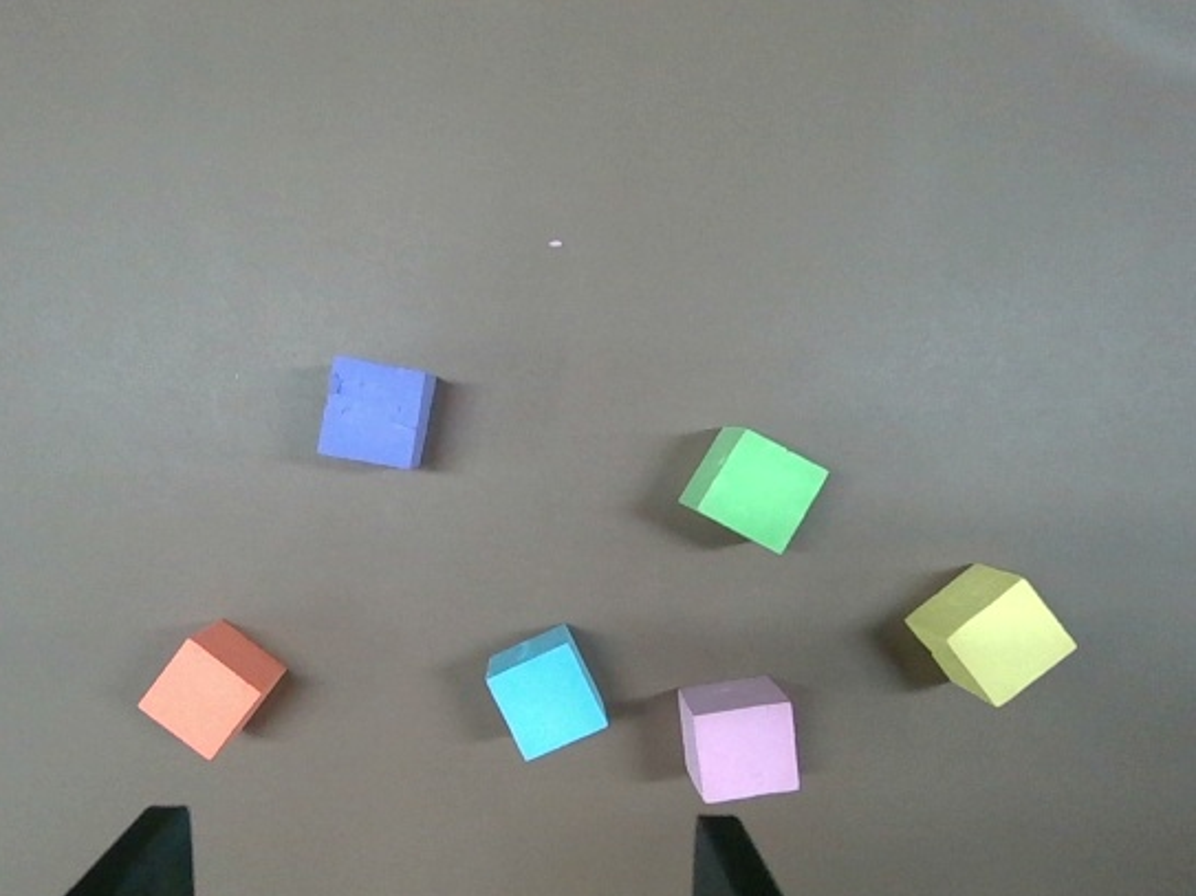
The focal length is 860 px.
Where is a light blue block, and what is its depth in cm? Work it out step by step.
Position in the image: (542, 685)
Opposite edges: (503, 713), (589, 673)
Size in pixels = √((589 - 503)² + (713 - 673)²) = 95 px
Actual size ≈ 6.1 cm
Distance from the camera = focal length × actual size / size in pixels = 860 × 6.1 / 95 = 55.2 cm
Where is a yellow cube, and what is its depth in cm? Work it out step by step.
Position in the image: (987, 626)
Opposite edges: (952, 583), (1031, 684)
Size in pixels = √((1031 - 952)² + (684 - 583)²) = 128 px
Actual size ≈ 7.9 cm
Distance from the camera = focal length × actual size / size in pixels = 860 × 7.9 / 128 = 53.1 cm
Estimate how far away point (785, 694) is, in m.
0.605
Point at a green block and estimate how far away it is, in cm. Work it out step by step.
Position in the image: (752, 487)
Opposite edges: (731, 528), (778, 443)
Size in pixels = √((778 - 731)² + (528 - 443)²) = 97 px
Actual size ≈ 5.9 cm
Distance from the camera = focal length × actual size / size in pixels = 860 × 5.9 / 97 = 52.3 cm
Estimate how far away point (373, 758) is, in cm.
61.7
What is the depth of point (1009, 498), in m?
0.586
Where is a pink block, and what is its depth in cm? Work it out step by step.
Position in the image: (738, 723)
Opposite edges: (732, 680), (747, 798)
Size in pixels = √((747 - 732)² + (798 - 680)²) = 119 px
Actual size ≈ 7.8 cm
Distance from the camera = focal length × actual size / size in pixels = 860 × 7.8 / 119 = 56.4 cm
